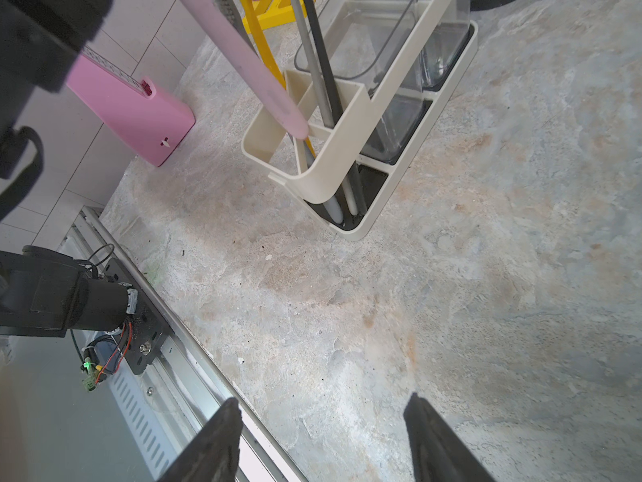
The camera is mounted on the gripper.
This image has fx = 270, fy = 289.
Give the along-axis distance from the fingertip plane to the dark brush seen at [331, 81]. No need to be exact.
Still 15 cm.
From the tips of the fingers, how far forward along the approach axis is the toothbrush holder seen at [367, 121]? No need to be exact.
Looks like 15 cm.
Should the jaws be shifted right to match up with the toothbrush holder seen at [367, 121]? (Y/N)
Y
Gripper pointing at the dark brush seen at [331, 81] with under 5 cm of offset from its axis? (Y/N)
N
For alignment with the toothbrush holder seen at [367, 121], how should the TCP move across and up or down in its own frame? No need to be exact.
Go 3 cm right and 8 cm up.
